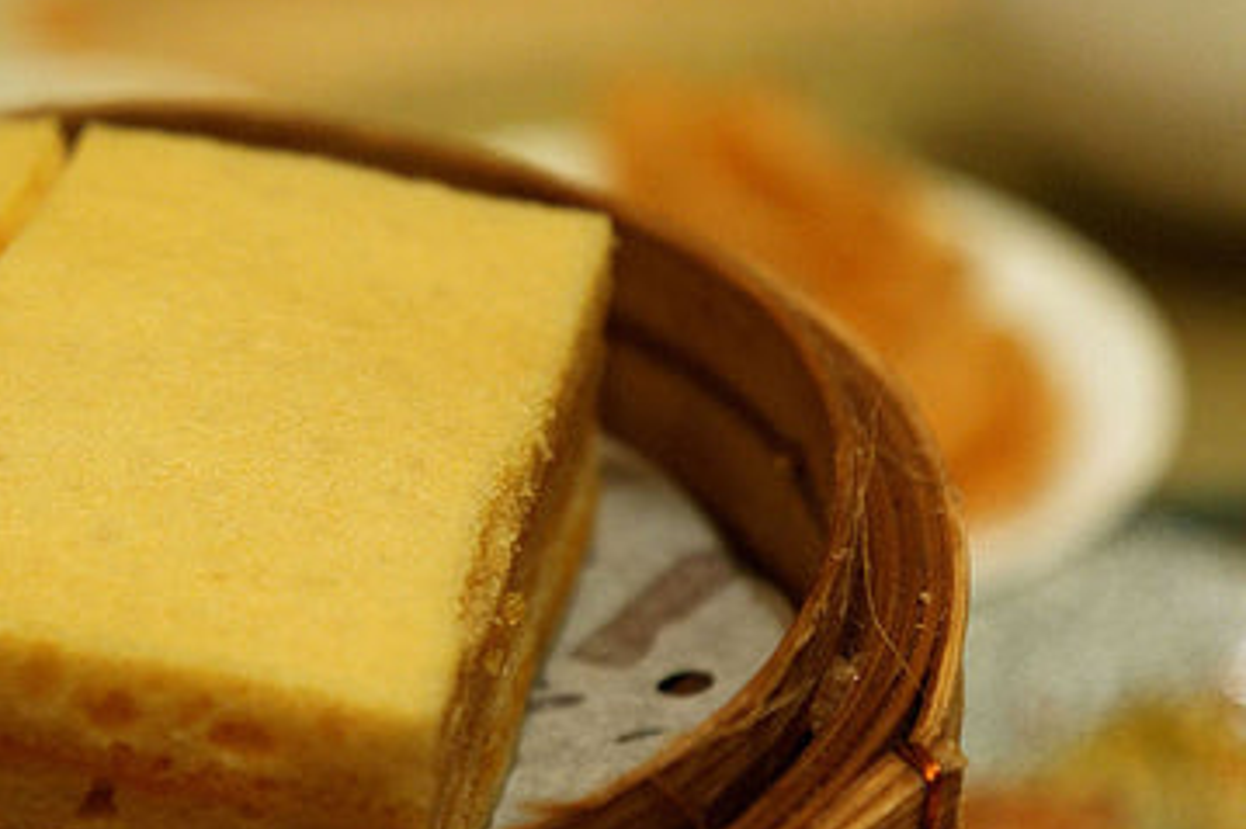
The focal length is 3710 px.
Work out how far the white plate located at (1067, 348) is from the camera's viewpoint. (Unit: inches)
approximately 23.2 in
